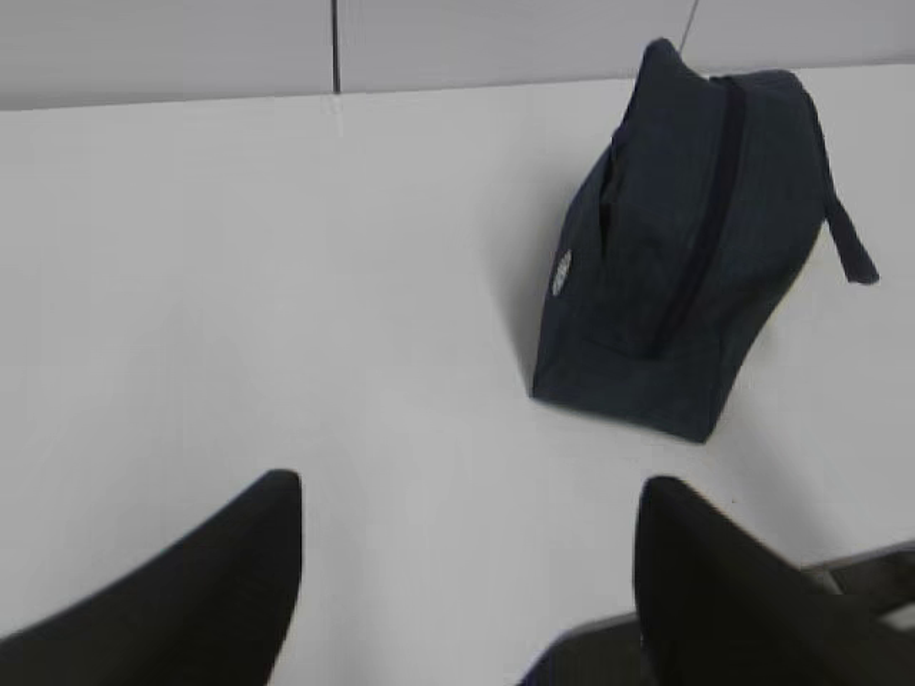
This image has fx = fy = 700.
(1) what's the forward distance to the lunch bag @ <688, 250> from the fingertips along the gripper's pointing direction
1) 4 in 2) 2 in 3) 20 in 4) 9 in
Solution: 4)
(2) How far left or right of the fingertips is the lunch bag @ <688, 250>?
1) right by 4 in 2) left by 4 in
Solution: 1)
